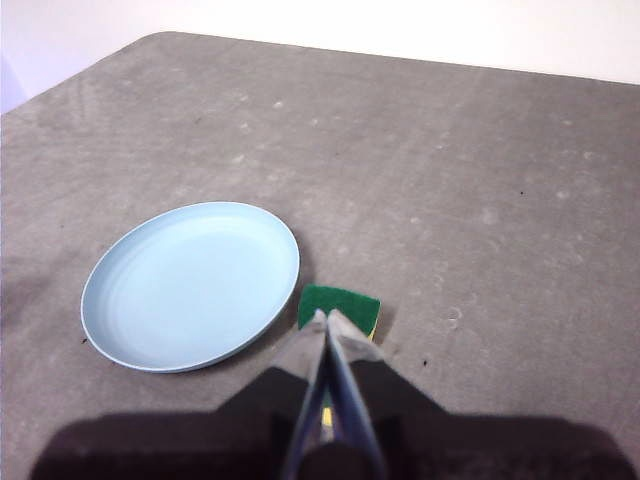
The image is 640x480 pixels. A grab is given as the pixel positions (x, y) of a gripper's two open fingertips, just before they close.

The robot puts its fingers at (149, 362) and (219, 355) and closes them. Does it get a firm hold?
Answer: No

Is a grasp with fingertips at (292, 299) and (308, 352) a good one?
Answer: No

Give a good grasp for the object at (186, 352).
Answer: [[182, 330], [186, 390]]

